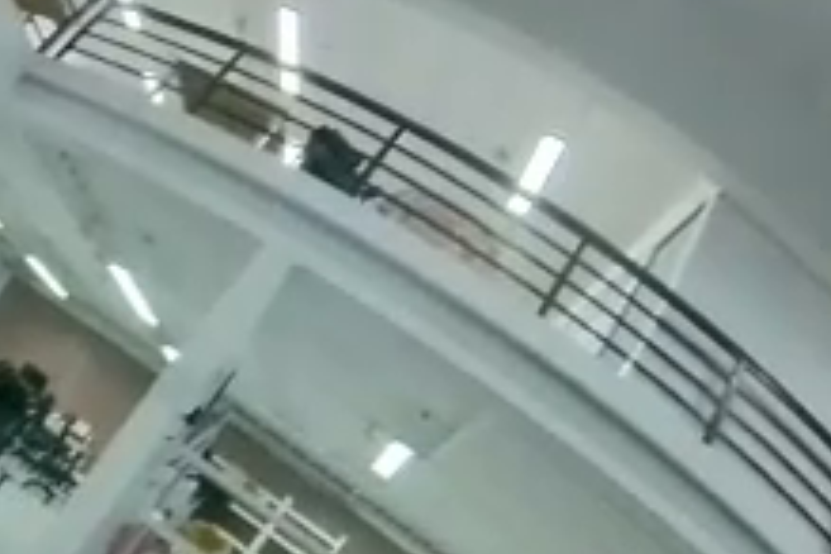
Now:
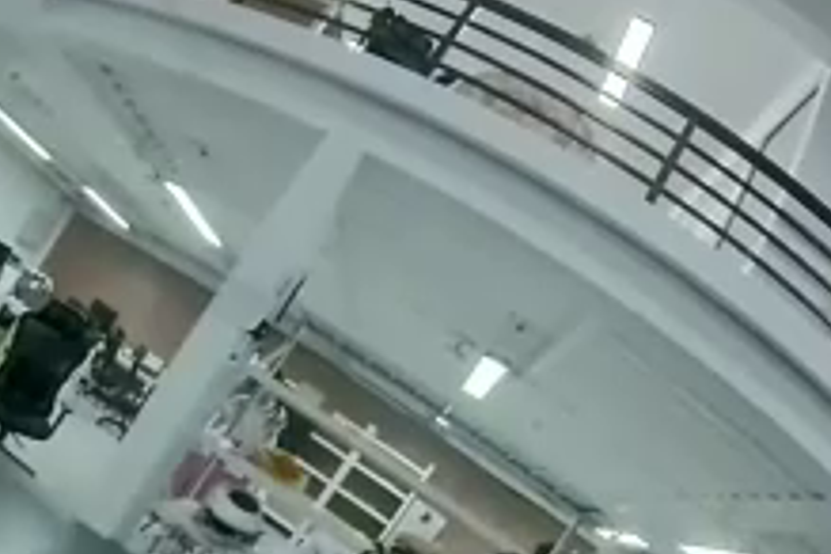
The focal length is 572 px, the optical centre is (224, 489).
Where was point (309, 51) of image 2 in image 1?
[252, 165]
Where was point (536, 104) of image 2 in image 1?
[448, 223]
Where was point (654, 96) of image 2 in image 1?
[552, 217]
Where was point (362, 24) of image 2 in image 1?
[300, 140]
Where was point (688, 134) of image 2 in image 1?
[580, 252]
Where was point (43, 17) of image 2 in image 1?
[12, 102]
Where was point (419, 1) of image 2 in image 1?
[352, 123]
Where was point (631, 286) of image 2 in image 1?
[520, 389]
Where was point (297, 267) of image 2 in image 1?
[230, 359]
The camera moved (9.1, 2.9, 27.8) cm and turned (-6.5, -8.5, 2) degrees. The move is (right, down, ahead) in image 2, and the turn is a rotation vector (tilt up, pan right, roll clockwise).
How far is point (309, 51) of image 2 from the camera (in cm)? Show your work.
In image 1: (252, 165)
Lens distortion: too large to triangulate
Estimated depth ≈ 250.4 cm
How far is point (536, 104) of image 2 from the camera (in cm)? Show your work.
In image 1: (448, 223)
Lens distortion: too large to triangulate
Estimated depth ≈ 254.2 cm
